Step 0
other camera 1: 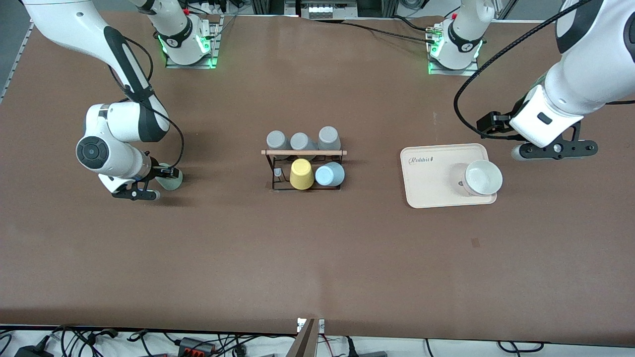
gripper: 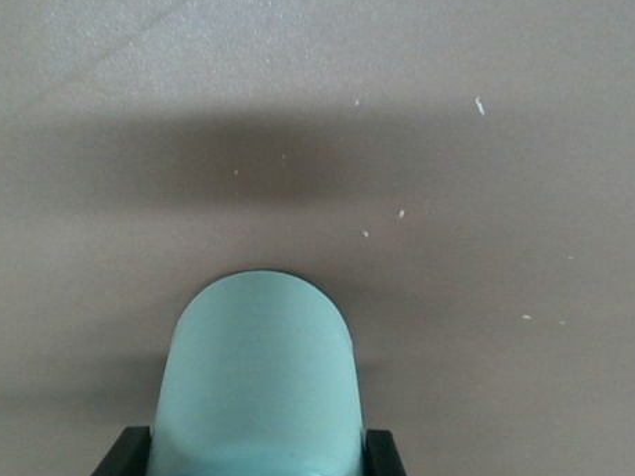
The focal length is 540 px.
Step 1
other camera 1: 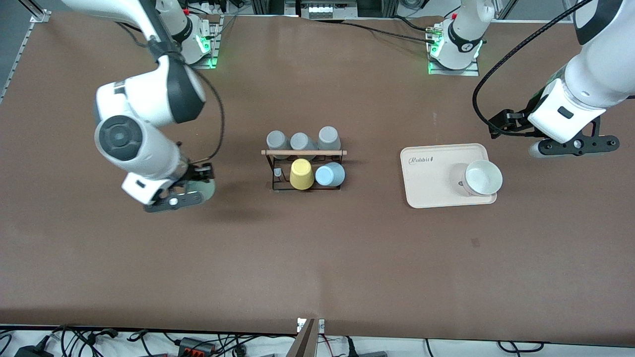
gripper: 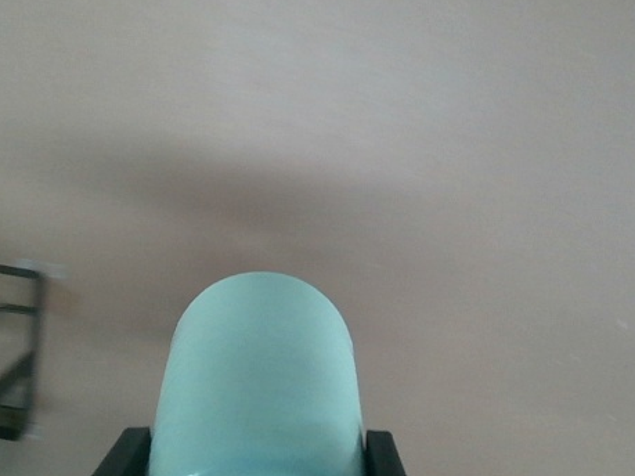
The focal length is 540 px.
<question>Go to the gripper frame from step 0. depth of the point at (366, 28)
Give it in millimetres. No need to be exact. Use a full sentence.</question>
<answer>The scene depth at the point at (366, 28) is 168 mm.</answer>
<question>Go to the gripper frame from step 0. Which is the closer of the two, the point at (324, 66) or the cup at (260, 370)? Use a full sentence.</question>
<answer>In the comparison between the point at (324, 66) and the cup at (260, 370), the closer to the camera is the cup at (260, 370).</answer>
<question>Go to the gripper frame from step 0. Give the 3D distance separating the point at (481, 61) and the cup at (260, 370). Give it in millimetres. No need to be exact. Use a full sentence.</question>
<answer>The actual distance between the point at (481, 61) and the cup at (260, 370) is close to 118 mm.</answer>
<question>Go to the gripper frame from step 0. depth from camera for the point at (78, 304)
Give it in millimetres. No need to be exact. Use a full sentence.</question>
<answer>The depth of the point at (78, 304) is 185 mm.</answer>
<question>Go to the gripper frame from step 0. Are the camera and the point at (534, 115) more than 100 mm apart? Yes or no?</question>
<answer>yes</answer>
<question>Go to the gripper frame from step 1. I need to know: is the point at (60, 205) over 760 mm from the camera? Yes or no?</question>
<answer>no</answer>
